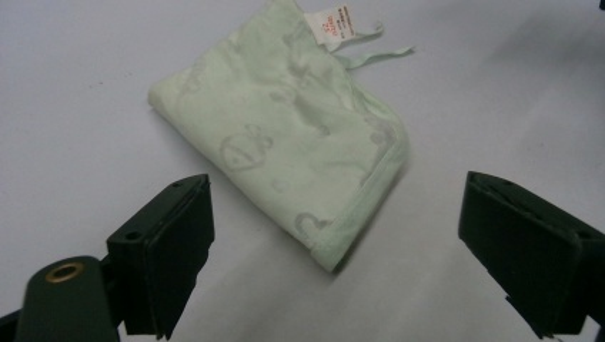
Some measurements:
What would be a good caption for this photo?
A folded pale green cloth item lies between the dark jaws of a gripper.
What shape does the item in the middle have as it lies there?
It is roughly rectangular, with one rounded corner.
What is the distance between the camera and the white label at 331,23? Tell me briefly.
18.5 centimetres or so.
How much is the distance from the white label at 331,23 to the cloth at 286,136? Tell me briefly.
It comes to 8.2 centimetres.
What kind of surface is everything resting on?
It is a plain, pale whitish-grey surface.
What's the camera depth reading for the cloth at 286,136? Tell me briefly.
Close to 15.4 centimetres.
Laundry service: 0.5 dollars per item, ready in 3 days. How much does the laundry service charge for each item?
0.5 dollars
